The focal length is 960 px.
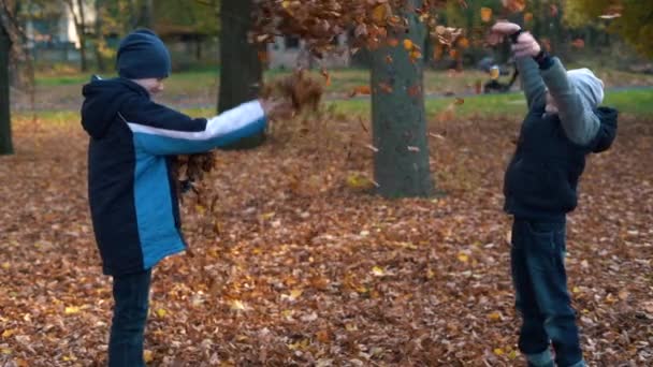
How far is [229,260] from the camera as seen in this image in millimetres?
8086

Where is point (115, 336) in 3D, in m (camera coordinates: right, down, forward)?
(-1.01, 0.73, 4.56)

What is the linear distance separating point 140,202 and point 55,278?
3.82 metres

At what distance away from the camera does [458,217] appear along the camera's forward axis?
970cm

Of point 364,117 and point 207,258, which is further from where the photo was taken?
point 364,117

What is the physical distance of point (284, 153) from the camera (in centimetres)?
1481

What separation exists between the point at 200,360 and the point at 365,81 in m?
28.3

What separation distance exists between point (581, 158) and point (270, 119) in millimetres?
1548

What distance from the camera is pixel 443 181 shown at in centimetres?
1212

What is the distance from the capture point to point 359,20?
16.5ft

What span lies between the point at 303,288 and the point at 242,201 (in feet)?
13.4

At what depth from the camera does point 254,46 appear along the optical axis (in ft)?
47.4

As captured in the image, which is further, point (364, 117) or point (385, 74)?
point (364, 117)

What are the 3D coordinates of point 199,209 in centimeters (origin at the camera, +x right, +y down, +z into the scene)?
(-73, 15, 548)

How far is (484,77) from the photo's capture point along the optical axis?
3581 centimetres

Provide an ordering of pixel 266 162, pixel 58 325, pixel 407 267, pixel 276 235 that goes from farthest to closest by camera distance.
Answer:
pixel 266 162
pixel 276 235
pixel 407 267
pixel 58 325

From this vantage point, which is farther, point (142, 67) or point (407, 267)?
point (407, 267)

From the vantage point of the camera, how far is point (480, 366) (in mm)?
5277

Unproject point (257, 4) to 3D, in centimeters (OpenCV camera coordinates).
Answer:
(-41, -106, 565)

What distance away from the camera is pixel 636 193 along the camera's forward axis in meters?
11.7

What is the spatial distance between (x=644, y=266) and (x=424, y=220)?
2527 millimetres

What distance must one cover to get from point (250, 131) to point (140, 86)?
1.80 ft

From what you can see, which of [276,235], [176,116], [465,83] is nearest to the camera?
[176,116]
